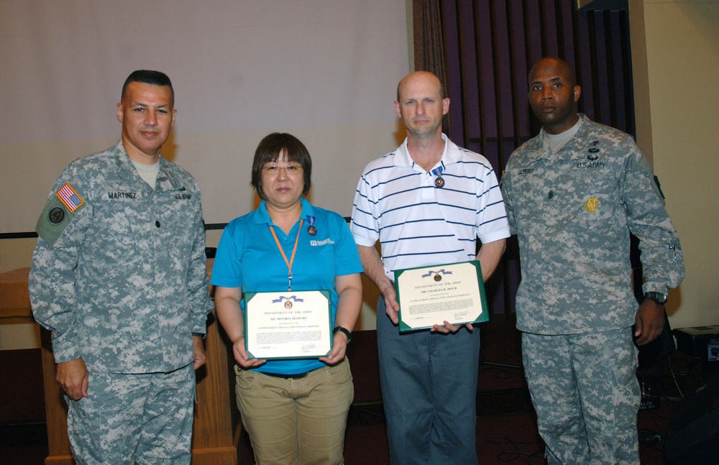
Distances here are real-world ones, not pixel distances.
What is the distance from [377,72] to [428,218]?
3.08 m

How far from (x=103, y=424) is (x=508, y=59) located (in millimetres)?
4656

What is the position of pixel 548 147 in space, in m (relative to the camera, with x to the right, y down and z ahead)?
(0.83, -0.37, 2.33)

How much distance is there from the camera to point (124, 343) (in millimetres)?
1820

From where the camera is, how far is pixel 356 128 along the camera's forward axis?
15.8ft

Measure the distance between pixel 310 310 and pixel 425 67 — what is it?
3.53 metres

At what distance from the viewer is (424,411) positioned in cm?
211

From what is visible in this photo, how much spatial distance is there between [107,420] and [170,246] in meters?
0.62

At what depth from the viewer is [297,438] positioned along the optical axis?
1.93 meters

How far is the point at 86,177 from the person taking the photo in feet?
5.92

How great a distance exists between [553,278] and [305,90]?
324 centimetres

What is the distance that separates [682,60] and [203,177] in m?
4.08

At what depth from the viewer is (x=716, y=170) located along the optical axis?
421 centimetres

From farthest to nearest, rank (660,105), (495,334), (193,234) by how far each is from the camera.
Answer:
(495,334), (660,105), (193,234)

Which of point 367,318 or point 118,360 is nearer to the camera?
point 118,360

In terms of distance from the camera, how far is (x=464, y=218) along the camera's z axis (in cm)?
208

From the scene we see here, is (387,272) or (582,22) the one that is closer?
(387,272)

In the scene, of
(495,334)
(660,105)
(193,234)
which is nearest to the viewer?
(193,234)

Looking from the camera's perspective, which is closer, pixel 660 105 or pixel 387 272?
pixel 387 272

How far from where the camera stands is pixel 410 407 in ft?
6.84

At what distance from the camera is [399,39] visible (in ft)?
15.7

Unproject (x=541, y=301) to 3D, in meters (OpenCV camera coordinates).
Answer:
(0.77, 0.29, 2.25)

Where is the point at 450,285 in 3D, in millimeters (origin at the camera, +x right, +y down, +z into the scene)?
(337, 197, 1962)
